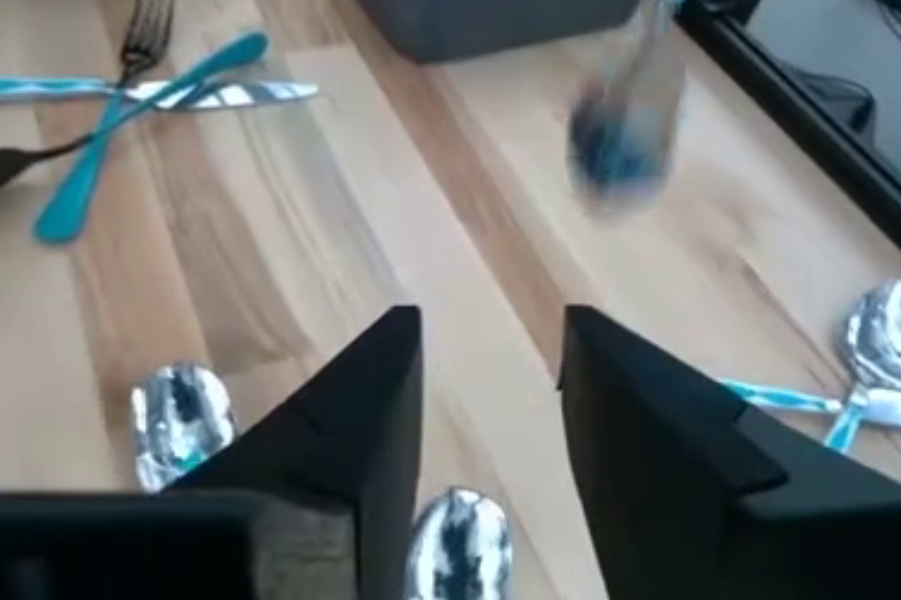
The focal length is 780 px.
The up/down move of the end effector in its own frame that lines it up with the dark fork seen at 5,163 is 4.7 cm down.
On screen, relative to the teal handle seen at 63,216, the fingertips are lower.
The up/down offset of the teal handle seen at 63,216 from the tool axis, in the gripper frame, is 6.9 cm down.
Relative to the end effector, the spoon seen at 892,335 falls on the right.
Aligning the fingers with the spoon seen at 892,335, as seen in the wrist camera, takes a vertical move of 12.5 cm down.
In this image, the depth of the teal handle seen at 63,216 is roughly 33.9 cm.
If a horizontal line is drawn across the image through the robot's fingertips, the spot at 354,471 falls below it.
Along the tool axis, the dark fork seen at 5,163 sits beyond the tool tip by 22.9 cm.
